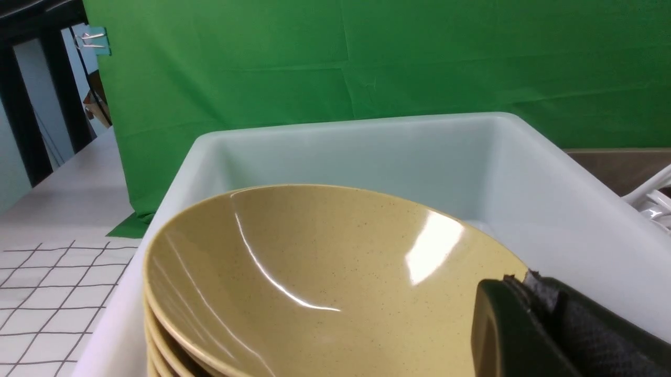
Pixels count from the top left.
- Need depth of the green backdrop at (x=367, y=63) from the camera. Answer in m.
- The depth is 0.574 m.
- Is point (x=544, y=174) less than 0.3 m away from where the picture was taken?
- no
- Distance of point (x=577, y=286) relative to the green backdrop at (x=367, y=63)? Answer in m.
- I'd say 0.335 m.
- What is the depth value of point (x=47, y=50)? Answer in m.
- Point (x=47, y=50) sits about 0.840 m away.
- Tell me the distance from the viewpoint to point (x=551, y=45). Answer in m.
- Depth: 0.572 m.
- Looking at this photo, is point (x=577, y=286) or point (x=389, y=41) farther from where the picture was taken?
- Probably point (x=389, y=41).
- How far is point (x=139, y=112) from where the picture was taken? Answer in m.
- The depth is 0.595 m.
